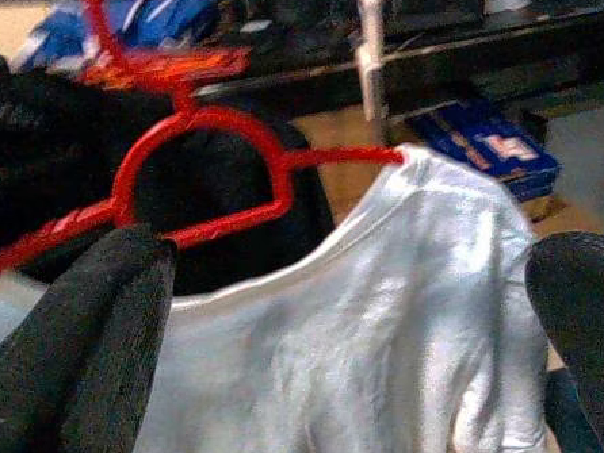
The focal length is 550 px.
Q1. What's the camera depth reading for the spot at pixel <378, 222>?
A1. 305 mm

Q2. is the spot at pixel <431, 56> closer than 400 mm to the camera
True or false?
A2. false

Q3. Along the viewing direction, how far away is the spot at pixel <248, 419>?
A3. 318 mm

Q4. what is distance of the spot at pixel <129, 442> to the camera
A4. 82 mm

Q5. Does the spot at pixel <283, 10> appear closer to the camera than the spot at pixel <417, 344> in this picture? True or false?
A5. false

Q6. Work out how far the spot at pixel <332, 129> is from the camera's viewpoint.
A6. 948 mm

